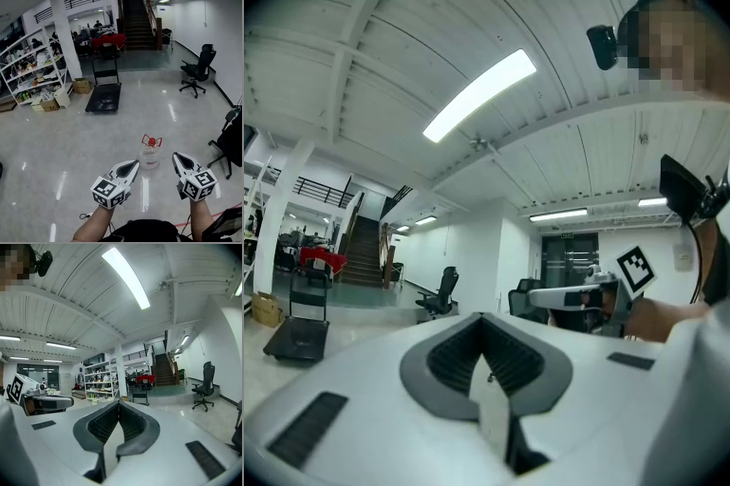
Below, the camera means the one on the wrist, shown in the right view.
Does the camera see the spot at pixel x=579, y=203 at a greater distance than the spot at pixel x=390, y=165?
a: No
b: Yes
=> b
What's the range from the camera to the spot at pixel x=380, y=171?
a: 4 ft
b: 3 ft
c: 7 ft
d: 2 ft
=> c
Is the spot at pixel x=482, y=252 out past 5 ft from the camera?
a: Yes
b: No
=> a
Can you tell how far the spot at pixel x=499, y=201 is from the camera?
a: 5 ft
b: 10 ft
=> b
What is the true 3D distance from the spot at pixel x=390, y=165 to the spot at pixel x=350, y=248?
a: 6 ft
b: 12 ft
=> b
